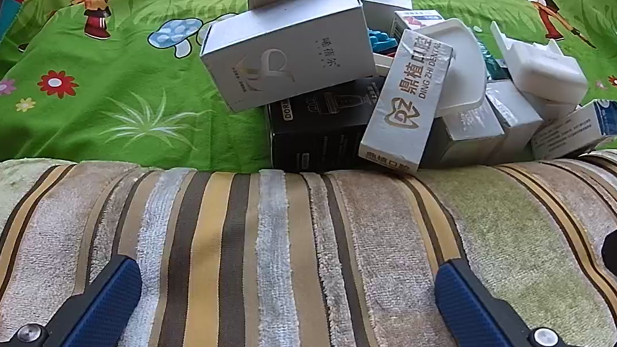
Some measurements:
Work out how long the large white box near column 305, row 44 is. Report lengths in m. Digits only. 0.081
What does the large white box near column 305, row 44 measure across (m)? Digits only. 0.050
